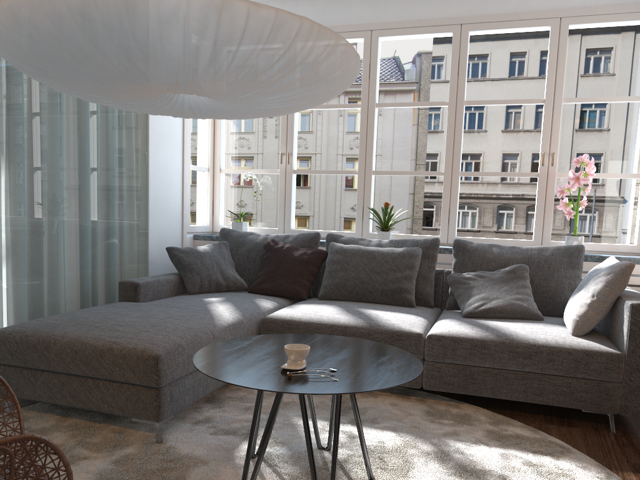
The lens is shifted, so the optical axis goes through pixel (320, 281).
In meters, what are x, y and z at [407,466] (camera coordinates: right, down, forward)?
(0.35, 0.75, 2.23)

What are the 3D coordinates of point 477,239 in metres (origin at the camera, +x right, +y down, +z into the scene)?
(1.21, -0.32, 4.26)

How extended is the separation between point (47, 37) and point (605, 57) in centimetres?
5806

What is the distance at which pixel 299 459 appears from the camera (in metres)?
2.25

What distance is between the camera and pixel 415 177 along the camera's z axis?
58.4 meters

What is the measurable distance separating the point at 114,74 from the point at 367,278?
84.7 inches

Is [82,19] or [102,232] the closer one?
[82,19]

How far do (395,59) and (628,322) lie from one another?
6029 cm

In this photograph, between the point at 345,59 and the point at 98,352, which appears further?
the point at 98,352

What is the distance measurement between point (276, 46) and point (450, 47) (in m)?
60.7

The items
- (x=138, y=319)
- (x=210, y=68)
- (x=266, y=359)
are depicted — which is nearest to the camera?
(x=210, y=68)

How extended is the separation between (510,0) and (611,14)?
0.69m

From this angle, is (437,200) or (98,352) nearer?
(98,352)

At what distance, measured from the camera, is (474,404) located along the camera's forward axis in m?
3.06

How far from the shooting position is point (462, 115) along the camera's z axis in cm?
421

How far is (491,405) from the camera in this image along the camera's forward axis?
3.04 metres

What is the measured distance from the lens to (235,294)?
384 cm

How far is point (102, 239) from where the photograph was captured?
3604 mm

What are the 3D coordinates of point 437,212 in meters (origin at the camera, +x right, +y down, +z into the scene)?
(12.49, -7.36, 58.61)

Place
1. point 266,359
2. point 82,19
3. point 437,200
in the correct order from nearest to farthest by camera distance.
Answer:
point 82,19, point 266,359, point 437,200

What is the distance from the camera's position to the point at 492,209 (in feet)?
184

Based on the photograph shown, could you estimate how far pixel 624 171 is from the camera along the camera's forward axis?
49.6 metres

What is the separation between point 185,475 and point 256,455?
12.2 inches
